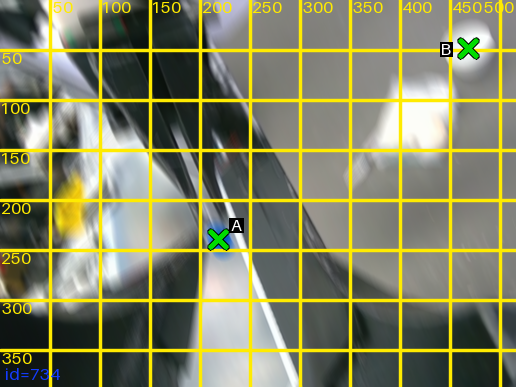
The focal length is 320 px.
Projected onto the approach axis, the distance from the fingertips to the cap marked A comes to 1.3 cm.
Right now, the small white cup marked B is 36.8 cm from the gripper tips.
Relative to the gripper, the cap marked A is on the left.
